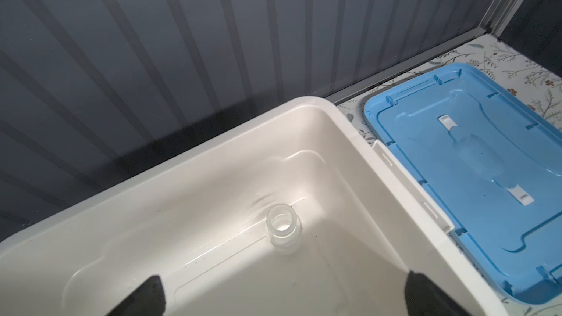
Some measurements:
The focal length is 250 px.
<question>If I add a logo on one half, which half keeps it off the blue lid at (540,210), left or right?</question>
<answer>left</answer>
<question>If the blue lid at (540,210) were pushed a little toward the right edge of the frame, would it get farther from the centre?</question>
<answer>yes</answer>
